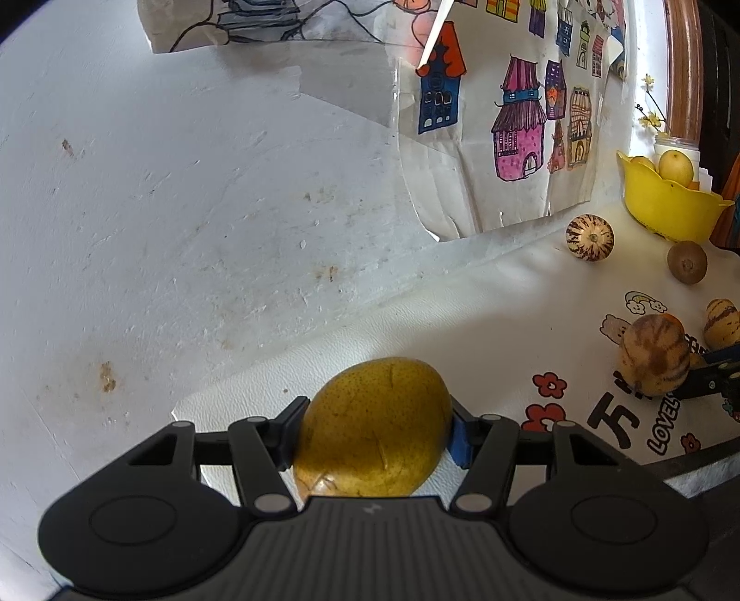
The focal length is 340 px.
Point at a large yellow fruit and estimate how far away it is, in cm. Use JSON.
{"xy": [373, 432], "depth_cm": 10.2}
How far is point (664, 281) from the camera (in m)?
0.28
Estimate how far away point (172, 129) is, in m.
0.12
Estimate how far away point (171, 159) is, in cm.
12.3
